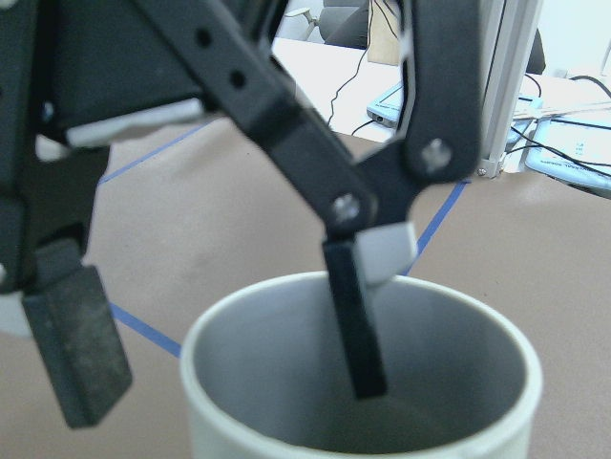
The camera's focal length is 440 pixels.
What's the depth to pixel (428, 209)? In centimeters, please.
49.2 cm
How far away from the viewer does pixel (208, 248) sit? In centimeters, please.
45.6 cm
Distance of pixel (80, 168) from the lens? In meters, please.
0.108 m
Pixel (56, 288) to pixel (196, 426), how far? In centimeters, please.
4.5 cm
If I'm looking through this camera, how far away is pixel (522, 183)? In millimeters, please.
522 mm
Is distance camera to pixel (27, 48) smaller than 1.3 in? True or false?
False
